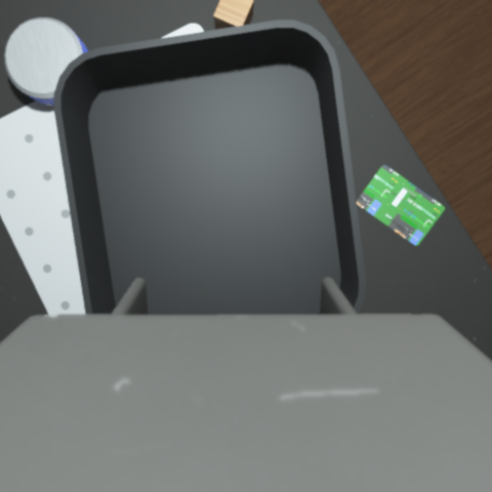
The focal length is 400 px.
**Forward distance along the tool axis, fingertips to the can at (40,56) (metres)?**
about 0.313 m

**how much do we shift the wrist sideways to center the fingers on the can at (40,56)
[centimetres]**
left by 20.4 cm

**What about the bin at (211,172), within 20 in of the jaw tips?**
yes

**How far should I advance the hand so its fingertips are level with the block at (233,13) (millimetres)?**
about 321 mm

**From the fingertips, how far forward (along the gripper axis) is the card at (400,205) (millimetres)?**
about 305 mm

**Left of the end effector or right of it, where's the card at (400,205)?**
right

